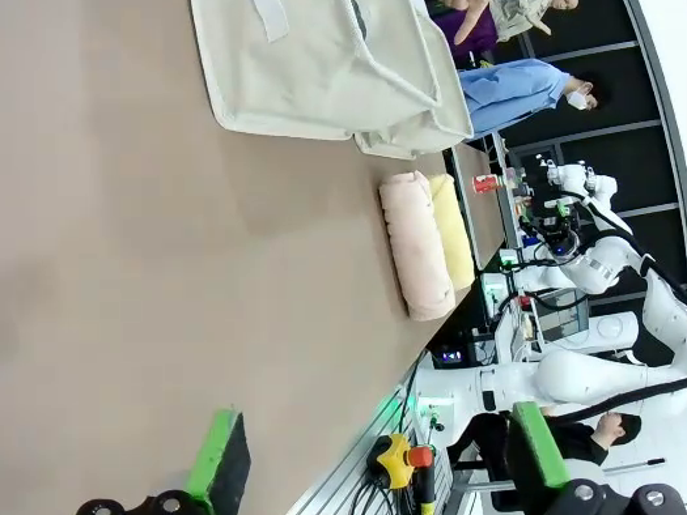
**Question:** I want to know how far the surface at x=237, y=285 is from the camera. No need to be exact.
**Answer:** The surface at x=237, y=285 is at a depth of 14 inches.

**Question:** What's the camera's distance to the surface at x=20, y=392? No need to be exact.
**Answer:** From where the picture was taken, the surface at x=20, y=392 is about 7 inches away.

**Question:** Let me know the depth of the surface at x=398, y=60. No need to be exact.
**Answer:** Looking through the camera, the surface at x=398, y=60 is about 23 inches away.

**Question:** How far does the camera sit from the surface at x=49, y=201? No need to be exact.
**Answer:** The camera is separated from the surface at x=49, y=201 by 9 inches.

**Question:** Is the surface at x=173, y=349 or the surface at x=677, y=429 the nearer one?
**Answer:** Of the surface at x=173, y=349 and the surface at x=677, y=429, the lower depth value goes to the surface at x=173, y=349.

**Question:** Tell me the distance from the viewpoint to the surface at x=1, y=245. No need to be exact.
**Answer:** The surface at x=1, y=245 is at a depth of 8 inches.

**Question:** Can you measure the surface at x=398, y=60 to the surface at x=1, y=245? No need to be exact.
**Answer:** Measured point to point, the surface at x=398, y=60 and the surface at x=1, y=245 are 20 inches apart.

